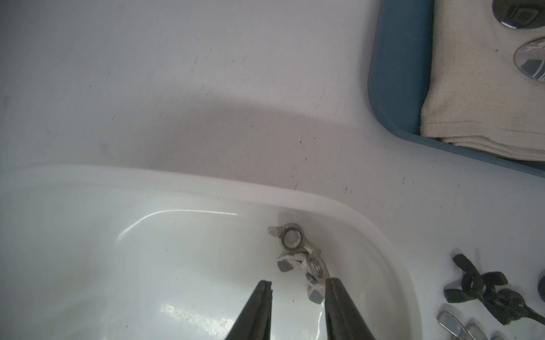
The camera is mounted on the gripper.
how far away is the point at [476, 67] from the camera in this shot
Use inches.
5.1
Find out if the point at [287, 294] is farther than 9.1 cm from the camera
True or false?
True
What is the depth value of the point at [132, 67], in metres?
0.125
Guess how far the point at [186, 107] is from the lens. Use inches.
5.0
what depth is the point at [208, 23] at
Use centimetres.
13.3
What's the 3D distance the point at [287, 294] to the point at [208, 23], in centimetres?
18.3
